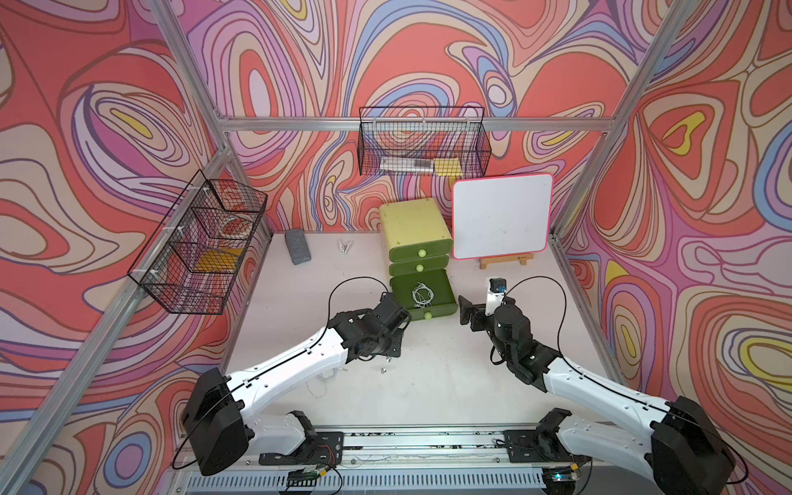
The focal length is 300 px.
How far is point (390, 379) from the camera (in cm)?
86.8
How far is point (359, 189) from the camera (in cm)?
111.3
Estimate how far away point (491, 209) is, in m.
1.001
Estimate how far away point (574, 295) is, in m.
1.056
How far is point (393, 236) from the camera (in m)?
0.906
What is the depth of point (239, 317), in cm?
104.0
